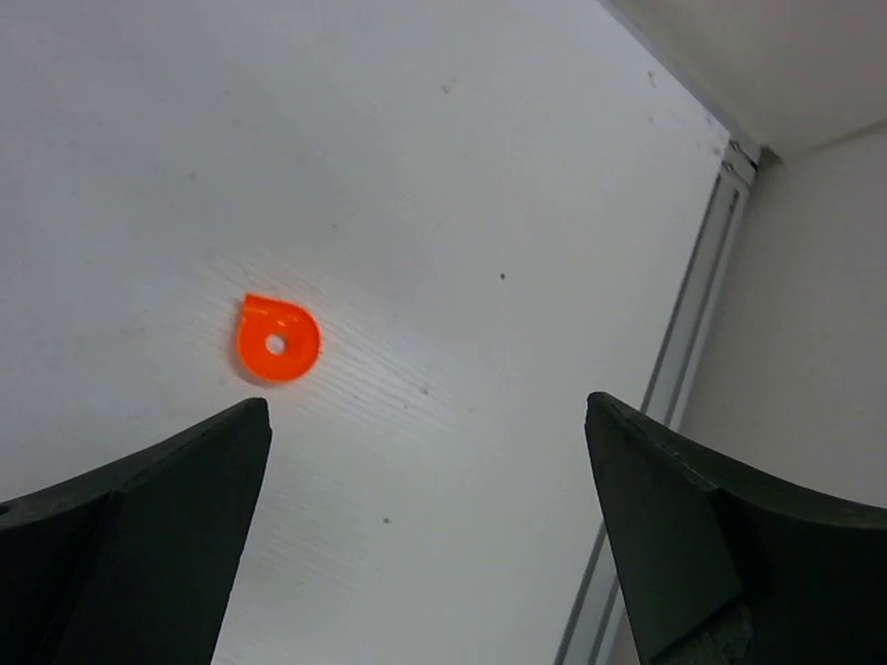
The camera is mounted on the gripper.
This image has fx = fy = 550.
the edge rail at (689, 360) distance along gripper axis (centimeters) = 22
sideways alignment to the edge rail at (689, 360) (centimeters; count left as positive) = -23
